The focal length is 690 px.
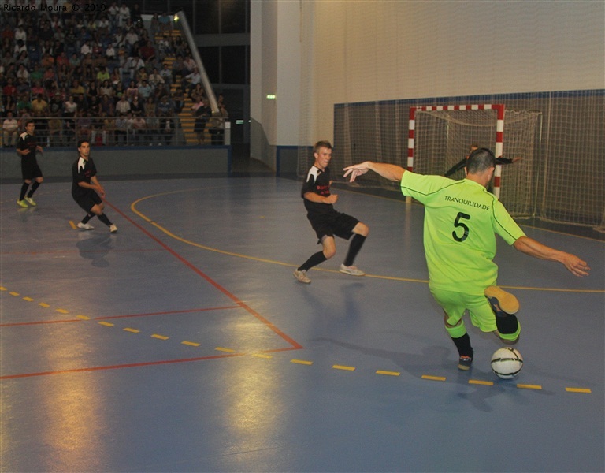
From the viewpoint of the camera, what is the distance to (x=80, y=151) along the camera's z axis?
12.9 metres

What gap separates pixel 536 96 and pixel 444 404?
503 inches

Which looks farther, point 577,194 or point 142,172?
point 142,172

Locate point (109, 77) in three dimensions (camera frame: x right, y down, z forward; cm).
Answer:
(-798, -655, 2833)

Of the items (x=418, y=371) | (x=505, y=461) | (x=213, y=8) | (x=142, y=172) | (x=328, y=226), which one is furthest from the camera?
(x=213, y=8)

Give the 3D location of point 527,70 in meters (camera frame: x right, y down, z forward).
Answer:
(5.52, -4.07, 16.84)

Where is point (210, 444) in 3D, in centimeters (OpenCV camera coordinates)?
(-64, 145, 480)

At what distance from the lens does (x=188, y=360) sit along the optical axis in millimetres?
6496

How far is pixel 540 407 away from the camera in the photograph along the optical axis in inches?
217

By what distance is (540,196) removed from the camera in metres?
16.5

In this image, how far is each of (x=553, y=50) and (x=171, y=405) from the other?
1385cm

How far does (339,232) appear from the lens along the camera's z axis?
9.70m

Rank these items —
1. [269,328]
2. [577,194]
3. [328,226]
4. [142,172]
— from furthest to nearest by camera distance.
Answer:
[142,172] → [577,194] → [328,226] → [269,328]

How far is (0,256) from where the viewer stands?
11266 mm

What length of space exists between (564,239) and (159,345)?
29.9 feet

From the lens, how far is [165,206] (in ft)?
58.7

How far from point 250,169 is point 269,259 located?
1949cm

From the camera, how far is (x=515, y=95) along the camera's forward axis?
17234 mm

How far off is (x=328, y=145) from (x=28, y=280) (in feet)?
15.2

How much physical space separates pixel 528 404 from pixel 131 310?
4711mm

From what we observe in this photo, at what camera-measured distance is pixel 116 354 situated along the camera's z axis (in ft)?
21.9

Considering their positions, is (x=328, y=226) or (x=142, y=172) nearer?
(x=328, y=226)

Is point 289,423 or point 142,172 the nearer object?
point 289,423
